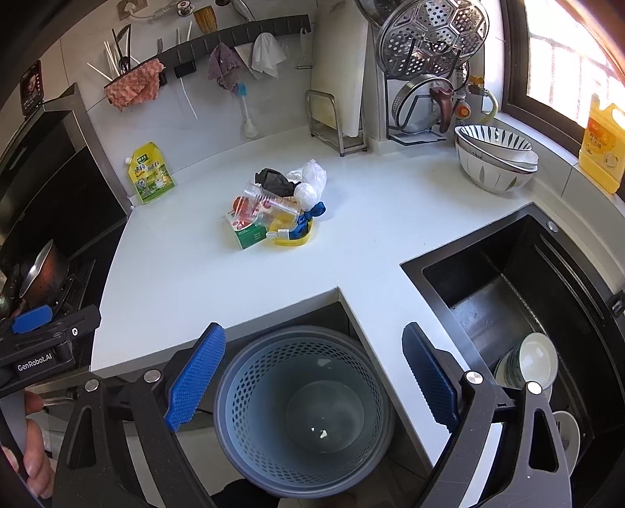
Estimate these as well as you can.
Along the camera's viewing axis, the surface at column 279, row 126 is 67.4 cm out.
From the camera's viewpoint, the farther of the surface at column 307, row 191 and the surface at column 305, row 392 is the surface at column 305, row 392.
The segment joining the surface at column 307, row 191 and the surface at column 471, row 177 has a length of 37.9 cm.
